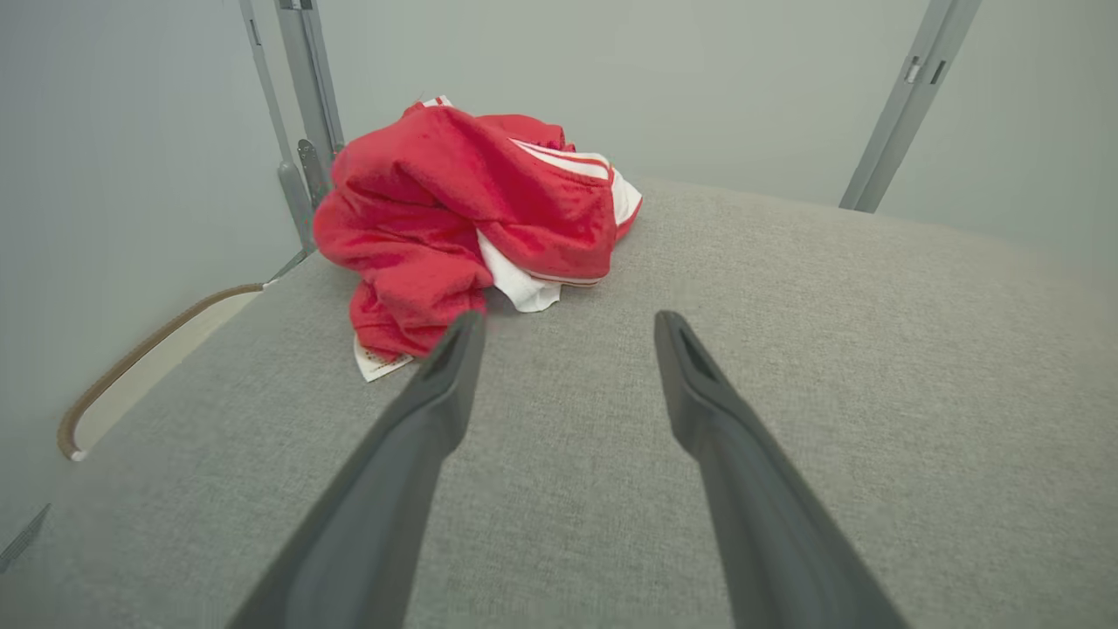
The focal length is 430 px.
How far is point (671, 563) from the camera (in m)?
0.170
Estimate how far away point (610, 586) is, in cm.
16.4
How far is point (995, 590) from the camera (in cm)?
16.1
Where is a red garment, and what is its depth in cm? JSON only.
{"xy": [462, 210], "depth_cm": 24.5}
